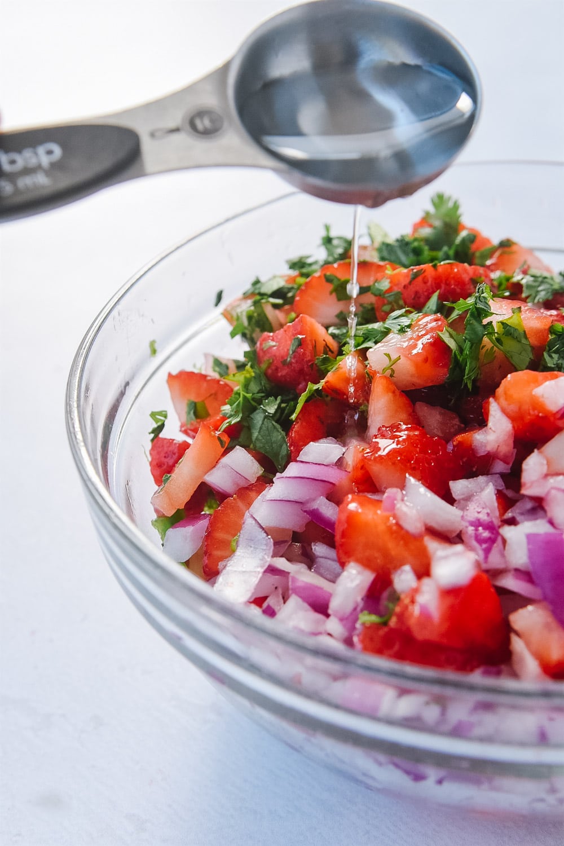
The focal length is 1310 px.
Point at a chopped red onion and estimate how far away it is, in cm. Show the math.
Location: (245, 562)
Edges: (231, 600), (260, 524)
Size in pixels = √((260 - 231)² + (600 - 524)²) = 81 px
True size ≈ 1.7 cm
Distance = focal length × true size / size in pixels = 1310 × 1.7 / 81 = 27.5 cm
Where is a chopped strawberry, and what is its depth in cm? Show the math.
Location: (414, 649)
Edges: (358, 635), (479, 666)
Size in pixels = √((479 - 358)² + (666 - 635)²) = 125 px
True size ≈ 2.3 cm
Distance = focal length × true size / size in pixels = 1310 × 2.3 / 125 = 24.1 cm
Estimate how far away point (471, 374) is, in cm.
28.8
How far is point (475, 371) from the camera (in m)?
0.29
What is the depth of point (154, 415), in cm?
32.7
